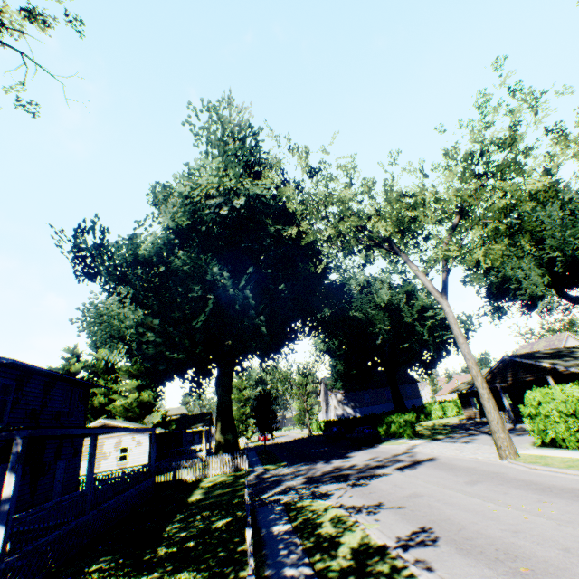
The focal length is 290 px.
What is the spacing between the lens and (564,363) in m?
21.7

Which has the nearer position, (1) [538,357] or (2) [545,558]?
(2) [545,558]

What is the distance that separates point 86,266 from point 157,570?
64.2 ft

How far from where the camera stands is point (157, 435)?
120 ft

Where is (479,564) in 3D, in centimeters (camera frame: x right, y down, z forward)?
(420, 610, 641)

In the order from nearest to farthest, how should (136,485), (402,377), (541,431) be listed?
(541,431), (136,485), (402,377)

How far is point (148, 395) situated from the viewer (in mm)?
40062

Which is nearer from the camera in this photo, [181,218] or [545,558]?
[545,558]

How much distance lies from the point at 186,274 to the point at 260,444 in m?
43.5

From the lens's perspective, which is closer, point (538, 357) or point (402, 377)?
point (538, 357)

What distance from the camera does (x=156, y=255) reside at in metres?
22.0

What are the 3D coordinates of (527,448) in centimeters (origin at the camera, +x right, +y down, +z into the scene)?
(1370, 913, 1664)

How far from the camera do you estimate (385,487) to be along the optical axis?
13445mm

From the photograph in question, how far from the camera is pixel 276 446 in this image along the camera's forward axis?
4506 cm

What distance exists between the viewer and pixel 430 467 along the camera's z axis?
625 inches

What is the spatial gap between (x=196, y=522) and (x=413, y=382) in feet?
204

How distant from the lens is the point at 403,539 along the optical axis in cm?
816

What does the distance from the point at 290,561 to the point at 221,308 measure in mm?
15297

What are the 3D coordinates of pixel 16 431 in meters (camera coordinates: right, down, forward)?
(-8.46, 4.42, 8.98)

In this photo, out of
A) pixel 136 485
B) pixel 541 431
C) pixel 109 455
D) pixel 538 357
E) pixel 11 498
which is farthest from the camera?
pixel 109 455

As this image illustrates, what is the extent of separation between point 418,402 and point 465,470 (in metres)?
55.6

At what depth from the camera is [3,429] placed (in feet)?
29.7

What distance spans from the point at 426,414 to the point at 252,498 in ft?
135
